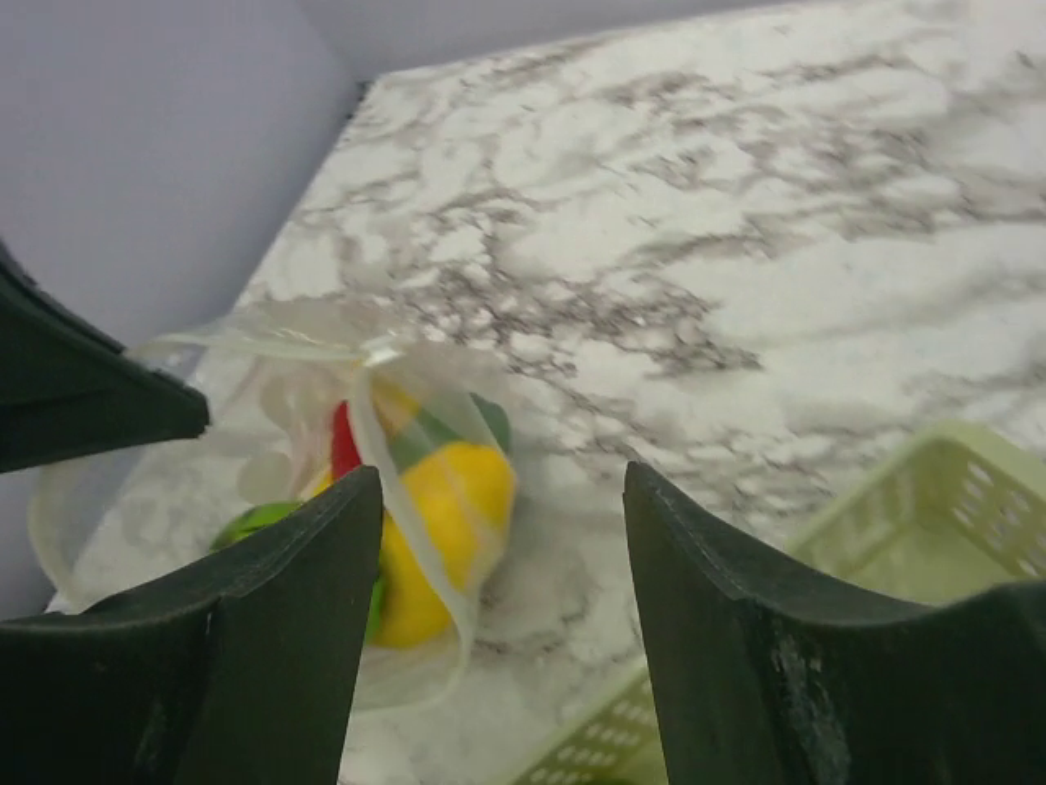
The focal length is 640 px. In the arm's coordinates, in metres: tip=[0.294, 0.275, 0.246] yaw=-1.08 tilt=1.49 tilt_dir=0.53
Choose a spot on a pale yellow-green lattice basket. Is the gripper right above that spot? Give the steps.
Pale yellow-green lattice basket: pixel (942, 524)
Going straight down, the gripper lands at: (715, 667)
Gap right in the picture ≈ 0.117 m
Gap up in the picture ≈ 0.049 m
Picture right, in the arm's axes = (cos(yaw), sin(yaw)) = (cos(-1.08), sin(-1.08)) = (0.471, -0.882)
Picture up, in the arm's axes = (-sin(yaw), cos(yaw)) = (0.882, 0.471)
Move = gap right × picture right + gap up × picture up = 0.117 × (0.471, -0.882) + 0.049 × (0.882, 0.471) = (0.098, -0.080) m
Target = tip + move = (0.294, 0.275) + (0.098, -0.080) = (0.392, 0.195) m
Length of the move = √(0.098² + (-0.080)²) = 0.127 m
Lined up (within 0.02 m)? 0.127 ≥ 0.02, so no
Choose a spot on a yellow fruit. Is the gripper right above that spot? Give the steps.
Yellow fruit: pixel (463, 486)
Going straight down, the gripper lands at: (715, 667)
Gap right in the picture ≈ -0.084 m
Gap up in the picture ≈ 0.070 m
Picture right, in the arm's axes = (cos(yaw), sin(yaw)) = (cos(-1.08), sin(-1.08)) = (0.471, -0.882)
Picture up, in the arm's axes = (-sin(yaw), cos(yaw)) = (0.882, 0.471)
Move = gap right × picture right + gap up × picture up = -0.084 × (0.471, -0.882) + 0.070 × (0.882, 0.471) = (0.022, 0.107) m
Target = tip + move = (0.294, 0.275) + (0.022, 0.107) = (0.316, 0.382) m
Length of the move = √(0.022² + 0.107²) = 0.109 m
Lined up (within 0.02 m)? 0.109 ≥ 0.02, so no
